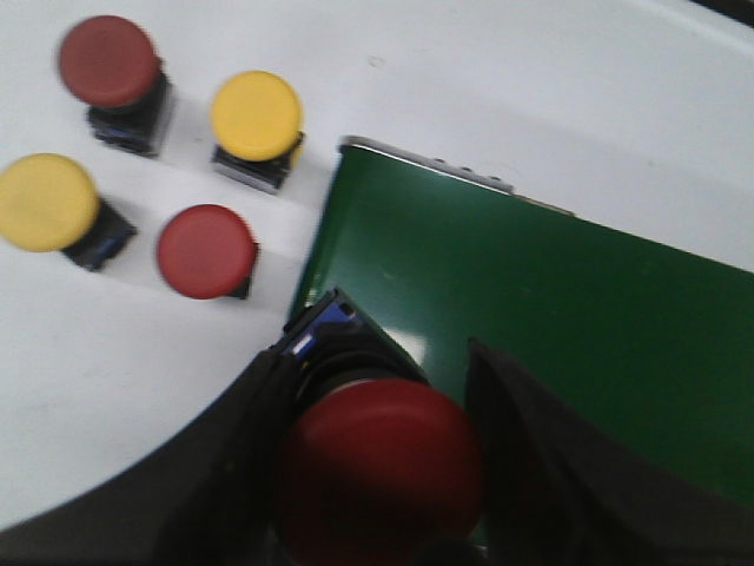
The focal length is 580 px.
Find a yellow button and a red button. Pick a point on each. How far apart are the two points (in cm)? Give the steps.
Yellow button: pixel (48, 193), depth ≈ 22.1 cm
Red button: pixel (207, 248), depth ≈ 22.9 cm
Difference in the image plane ≈ 6.1 cm
Depth difference = 22.9 - 22.1 = 0.8 cm
Distance = √(difference in the image plane² + depth difference²) = √(6.1² + 0.8²) = 6.2 cm
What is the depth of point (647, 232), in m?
0.350
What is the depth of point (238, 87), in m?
0.239
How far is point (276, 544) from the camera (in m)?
0.110
